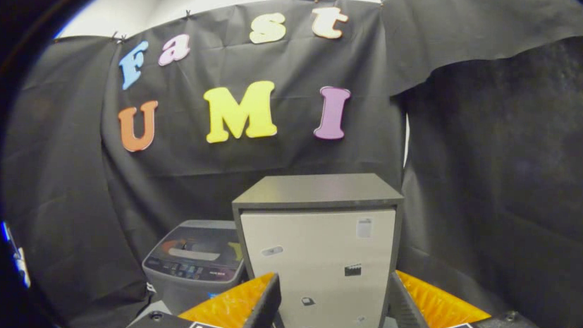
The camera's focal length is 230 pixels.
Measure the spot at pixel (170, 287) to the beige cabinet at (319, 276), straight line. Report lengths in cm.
It comes to 48.3 cm.

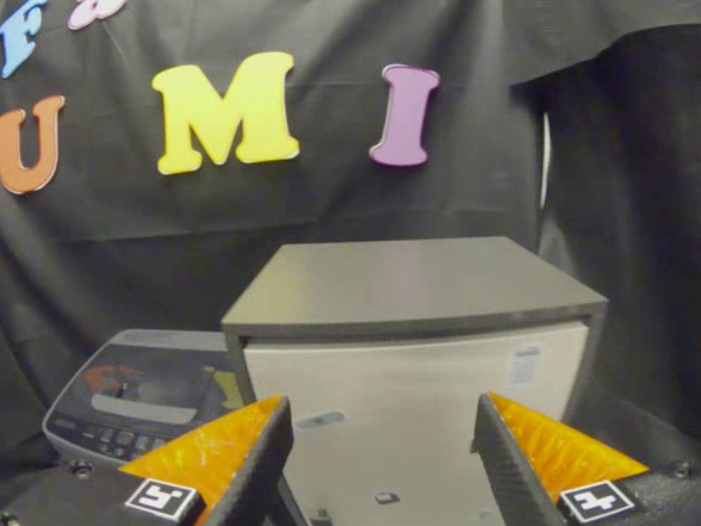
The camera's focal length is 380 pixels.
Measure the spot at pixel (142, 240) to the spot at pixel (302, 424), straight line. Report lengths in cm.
It comes to 78.8 cm.

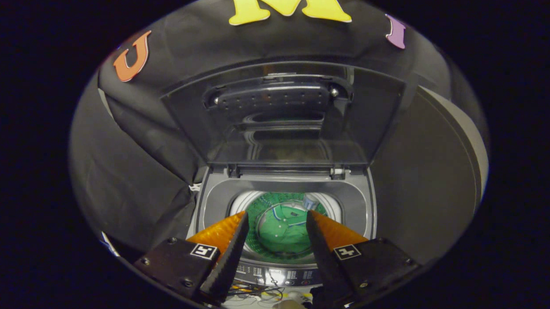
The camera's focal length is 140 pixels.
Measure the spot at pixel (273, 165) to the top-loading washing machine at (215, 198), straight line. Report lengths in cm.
It comes to 13.6 cm.

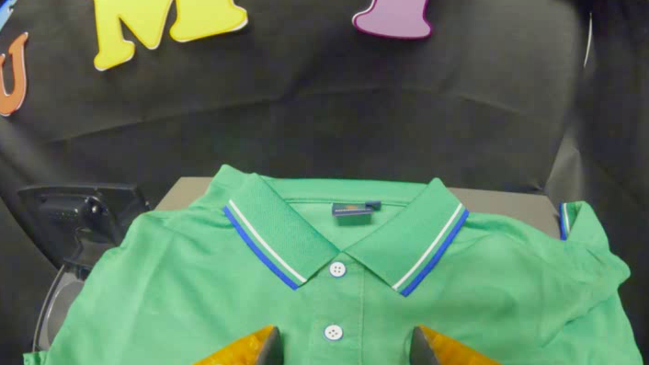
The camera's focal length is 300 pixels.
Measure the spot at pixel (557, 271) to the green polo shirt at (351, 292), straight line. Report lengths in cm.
It comes to 12.4 cm.

